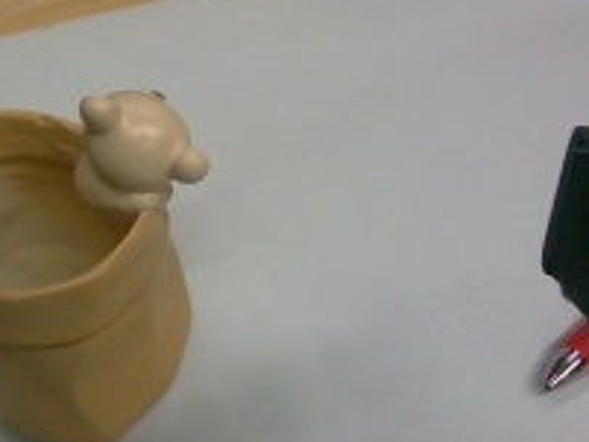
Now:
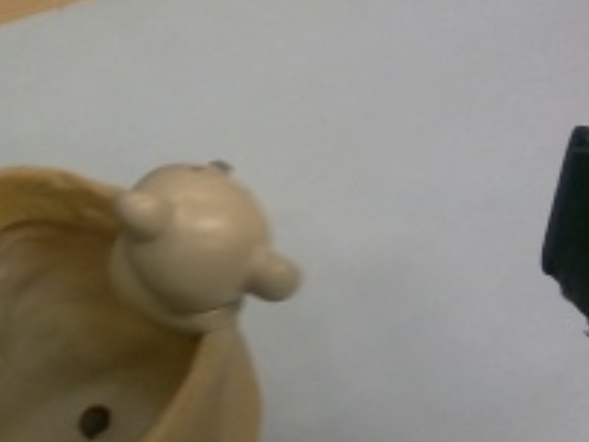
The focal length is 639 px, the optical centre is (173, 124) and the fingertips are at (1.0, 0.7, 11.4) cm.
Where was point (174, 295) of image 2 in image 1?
[118, 175]
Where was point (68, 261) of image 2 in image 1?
[44, 200]
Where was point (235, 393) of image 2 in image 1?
[167, 287]
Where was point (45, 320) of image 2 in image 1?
[21, 256]
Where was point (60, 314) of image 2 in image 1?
[33, 252]
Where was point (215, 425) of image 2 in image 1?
[148, 305]
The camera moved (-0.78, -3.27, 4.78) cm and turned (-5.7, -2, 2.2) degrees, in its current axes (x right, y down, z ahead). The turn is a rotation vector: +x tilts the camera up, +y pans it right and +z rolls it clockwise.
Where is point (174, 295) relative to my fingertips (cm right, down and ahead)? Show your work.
In image 1: (118, 175)
Lens distortion: small
Corrected for the turn = (118, 175) rotated by (5.7, 2, -2.2) degrees = (141, 113)
Parallax in y = 113 - 295 = -182 px
Pixels from centre = 113 - 124 = -11 px
Depth = (focal length * move down - pixels from centre * move ahead) / parallax = (639 * (-3.27) - (-11) * 4.78) / (-182) = (-2089.53 - (-52.58)) / (-182) = -2036.95 / (-182) = 11.2 cm
Right of the camera = (x - centre x) * depth / focal length = (174 - 173) * 11.2 / 639 = 0.0 cm
Down from the camera = (y - centre y) * depth / focal length = (295 - 124) * 11.2 / 639 = 3.0 cm
From the fingertips = (right, down, depth) - fingertips = (0.0, 3.0, 11.2) - (1.0, 0.7, 11.4) = (-1.0, 2.3, -0.2) cm
Between the fingers? no
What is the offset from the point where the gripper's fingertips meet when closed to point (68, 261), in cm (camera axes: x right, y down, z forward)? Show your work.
In image 1: (44, 200)
Lens distortion: small
Corrected for the turn = (44, 200) rotated by (5.7, 2, -2.2) degrees = (70, 140)
Parallax in y = 140 - 261 = -121 px
Pixels from centre = 140 - 124 = 16 px
Depth = (focal length * move down - pixels from centre * move ahead) / parallax = (639 * (-3.27) - 16 * 4.78) / (-121) = (-2089.53 - 76.48) / (-121) = -2166.01 / (-121) = 17.9 cm
Right of the camera = (x - centre x) * depth / focal length = (68 - 173) * 17.9 / 639 = -2.9 cm
Down from the camera = (y - centre y) * depth / focal length = (261 - 124) * 17.9 / 639 = 3.8 cm
From the fingertips = (right, down, depth) - fingertips = (-2.9, 3.8, 17.9) - (1.0, 0.7, 11.4) = (-3.9, 3.1, 6.5) cm
Between the fingers? no
